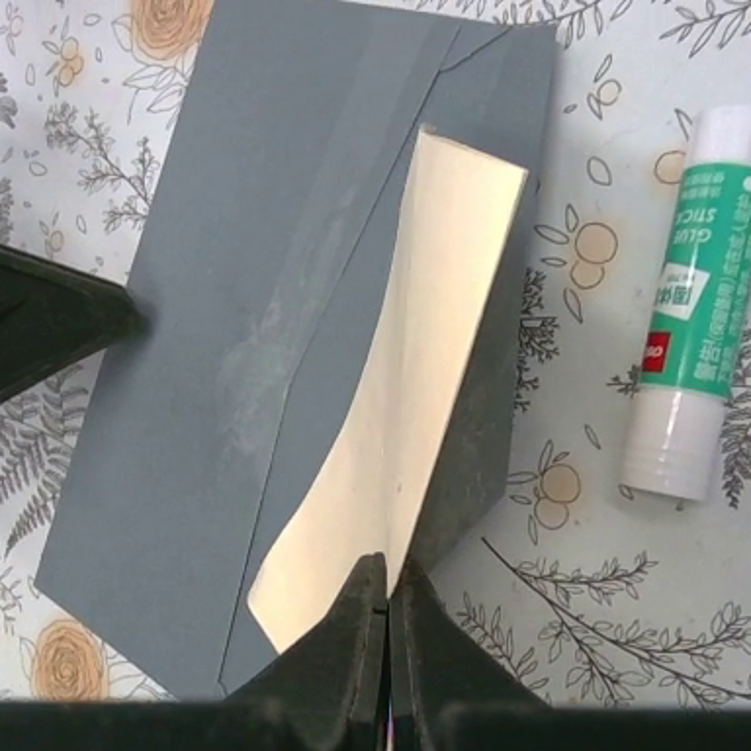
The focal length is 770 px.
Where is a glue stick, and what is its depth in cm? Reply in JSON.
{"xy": [734, 161], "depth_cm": 15.7}
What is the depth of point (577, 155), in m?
0.192
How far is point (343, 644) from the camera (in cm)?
9.9
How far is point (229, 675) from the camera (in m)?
0.240
